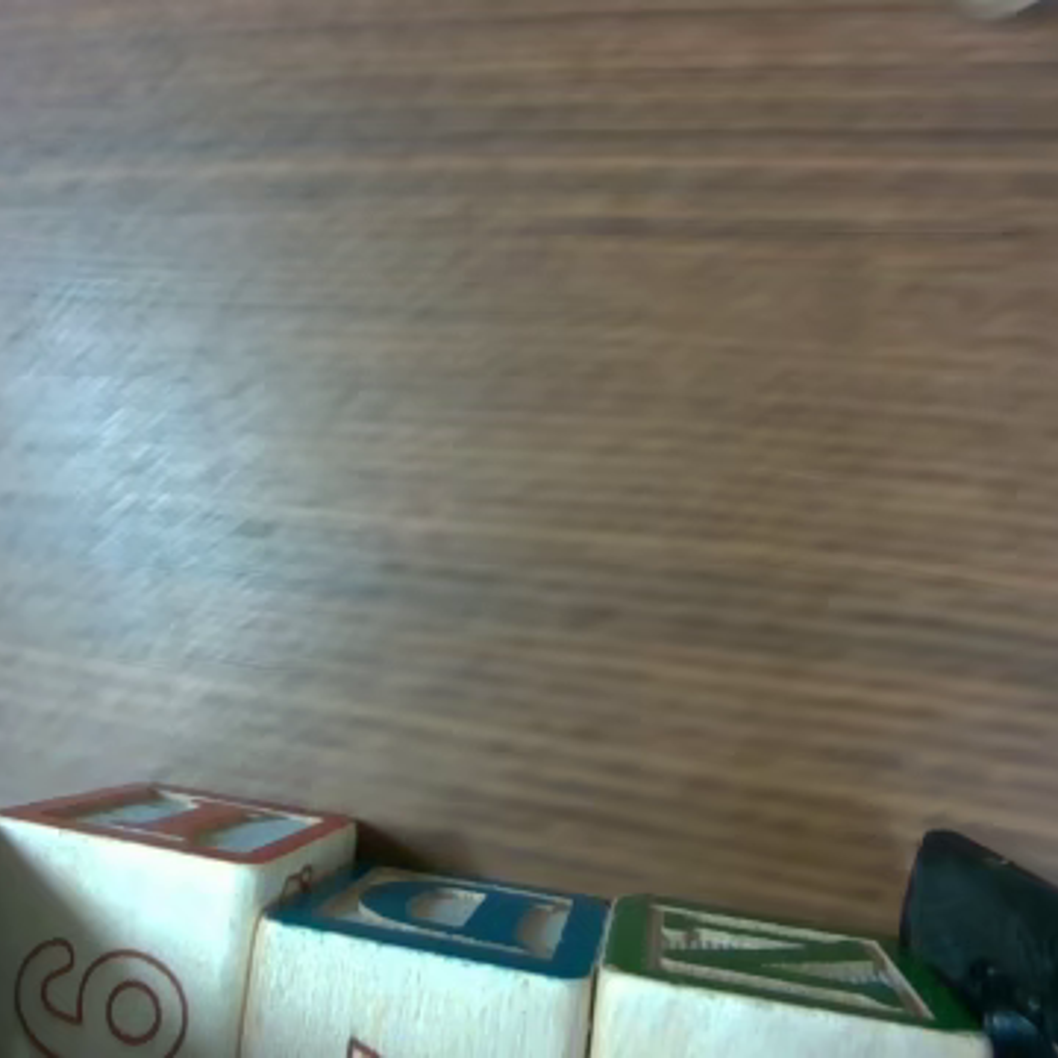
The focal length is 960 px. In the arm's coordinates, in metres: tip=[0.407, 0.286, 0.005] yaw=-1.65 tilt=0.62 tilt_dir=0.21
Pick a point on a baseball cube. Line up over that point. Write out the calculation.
Baseball cube: pixel (415, 965)
Spot straight below the gripper: (441, 876)
Offset right in the image ~ 0.002 m
Offset up in the image ~ -0.004 m
Image right, in the arm's axes = (cos(yaw), sin(yaw)) = (cos(-1.65), sin(-1.65)) = (-0.079, -0.997)
Image up, in the arm's axes = (-sin(yaw), cos(yaw)) = (0.997, -0.079)
Move = offset right * image right + offset up * image up = 0.002 * (-0.079, -0.997) + (-0.004) * (0.997, -0.079) = (-0.004, -0.002) m
Target = tip + move = (0.407, 0.286) + (-0.004, -0.002) = (0.403, 0.284) m
Length of the move = sqrt((-0.004)**2 + (-0.002)**2) = 0.004 m
Lined up to begin with (within 0.02 m)? 0.004 < 0.02, so yes
